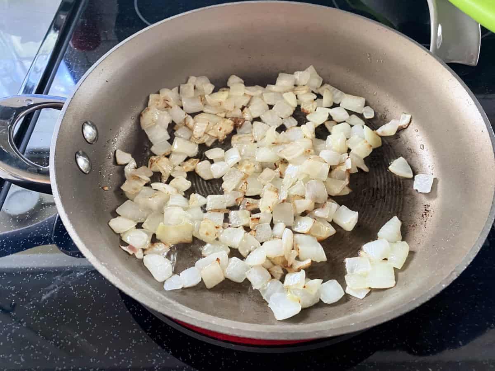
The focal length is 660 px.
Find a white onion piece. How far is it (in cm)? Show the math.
Position in the image: (175, 233)
Endpoints: (156, 234), (192, 232)
Size in the image = sqrt((192 - 156)**2 + (234 - 232)**2) = 36 px
True size ~ 2.3 cm
Distance from the camera = focal length * true size / size in the image = 660 * 2.3 / 36 = 42.2 cm
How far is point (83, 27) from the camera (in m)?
0.573
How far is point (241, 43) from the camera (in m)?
0.512
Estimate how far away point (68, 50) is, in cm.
55.5
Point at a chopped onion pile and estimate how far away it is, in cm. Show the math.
Position in the image: (257, 187)
Endpoints: (116, 160), (398, 221)
Size in the image = sqrt((398 - 116)**2 + (221 - 160)**2) = 289 px
True size ~ 19.6 cm
Distance from the camera = focal length * true size / size in the image = 660 * 19.6 / 289 = 44.8 cm
